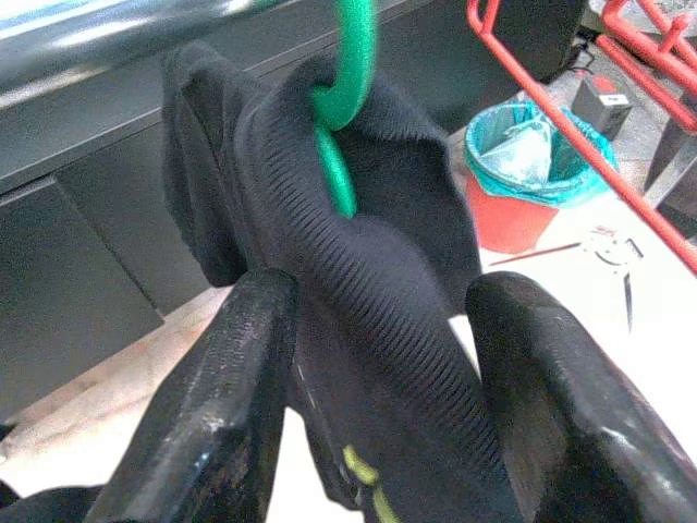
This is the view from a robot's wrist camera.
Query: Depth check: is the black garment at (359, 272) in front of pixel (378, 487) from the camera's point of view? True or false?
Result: true
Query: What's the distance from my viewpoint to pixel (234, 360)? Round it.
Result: 6 cm
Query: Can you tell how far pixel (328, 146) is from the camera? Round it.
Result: 9 cm
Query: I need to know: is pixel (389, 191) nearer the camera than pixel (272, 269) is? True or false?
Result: false
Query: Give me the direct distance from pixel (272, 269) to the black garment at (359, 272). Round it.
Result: 2 cm
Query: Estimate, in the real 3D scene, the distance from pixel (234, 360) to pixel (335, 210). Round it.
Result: 4 cm
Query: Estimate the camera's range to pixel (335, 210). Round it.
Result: 10 cm
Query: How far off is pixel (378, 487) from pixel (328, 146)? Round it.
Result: 9 cm
